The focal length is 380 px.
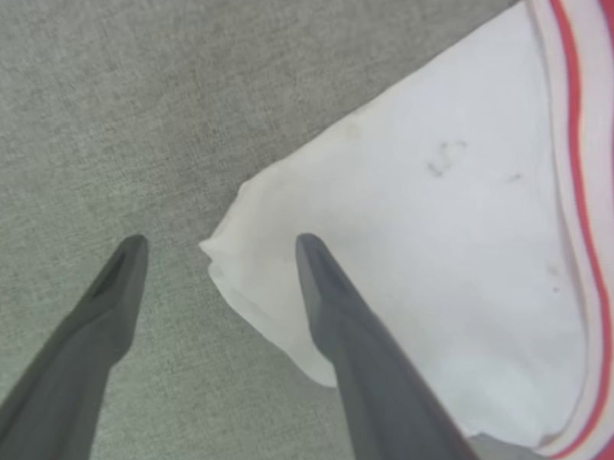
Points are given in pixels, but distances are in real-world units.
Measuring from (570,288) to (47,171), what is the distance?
183mm

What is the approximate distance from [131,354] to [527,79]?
158 millimetres

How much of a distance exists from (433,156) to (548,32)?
5.2 cm

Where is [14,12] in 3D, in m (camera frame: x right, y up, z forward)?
(-0.094, 0.071, 0.101)

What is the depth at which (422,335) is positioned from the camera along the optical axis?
0.139m

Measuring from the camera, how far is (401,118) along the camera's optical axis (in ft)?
0.404

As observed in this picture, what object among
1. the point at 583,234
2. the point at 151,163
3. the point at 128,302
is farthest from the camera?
the point at 583,234

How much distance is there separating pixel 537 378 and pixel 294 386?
85 millimetres

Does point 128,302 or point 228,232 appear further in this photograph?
point 228,232

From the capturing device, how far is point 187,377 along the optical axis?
0.128m

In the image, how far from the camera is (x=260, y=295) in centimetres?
12.7

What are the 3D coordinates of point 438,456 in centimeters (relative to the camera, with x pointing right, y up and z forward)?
(1.9, -3.3, 5.8)

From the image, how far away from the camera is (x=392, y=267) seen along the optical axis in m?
0.134

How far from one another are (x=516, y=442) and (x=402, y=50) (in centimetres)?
14.6

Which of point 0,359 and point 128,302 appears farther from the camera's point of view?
point 0,359

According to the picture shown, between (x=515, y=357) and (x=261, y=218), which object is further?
(x=515, y=357)

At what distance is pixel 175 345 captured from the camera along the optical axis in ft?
0.410

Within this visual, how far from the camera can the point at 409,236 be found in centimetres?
13.3

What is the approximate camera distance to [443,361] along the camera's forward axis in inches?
5.55

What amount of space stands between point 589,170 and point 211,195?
122 millimetres

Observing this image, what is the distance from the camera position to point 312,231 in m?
0.127

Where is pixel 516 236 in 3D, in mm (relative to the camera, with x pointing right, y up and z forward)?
(69, -2, 137)

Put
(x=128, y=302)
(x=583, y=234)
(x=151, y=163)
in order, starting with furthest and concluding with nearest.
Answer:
1. (x=583, y=234)
2. (x=151, y=163)
3. (x=128, y=302)
